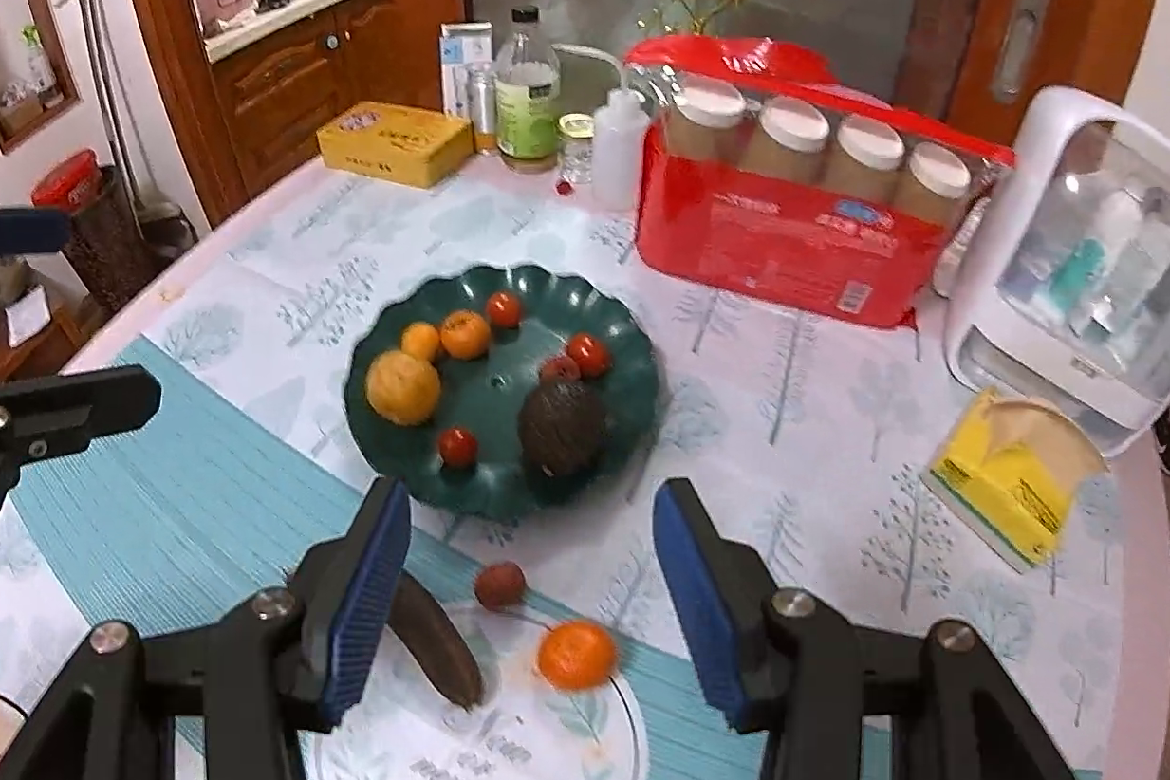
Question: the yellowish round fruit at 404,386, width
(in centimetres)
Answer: 5.5 cm

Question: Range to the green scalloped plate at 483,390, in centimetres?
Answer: 44.7 cm

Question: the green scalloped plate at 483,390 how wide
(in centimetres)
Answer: 23.8 cm

